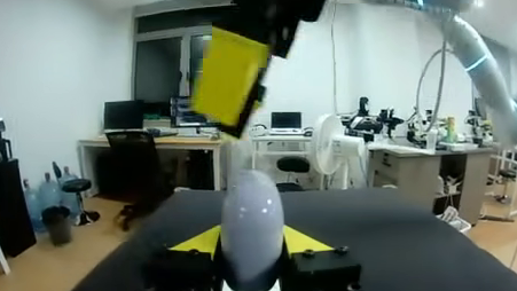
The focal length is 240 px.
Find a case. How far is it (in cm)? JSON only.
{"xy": [251, 233], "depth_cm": 8.5}
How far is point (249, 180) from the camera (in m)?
0.10
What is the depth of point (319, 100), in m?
2.75
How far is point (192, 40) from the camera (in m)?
2.96
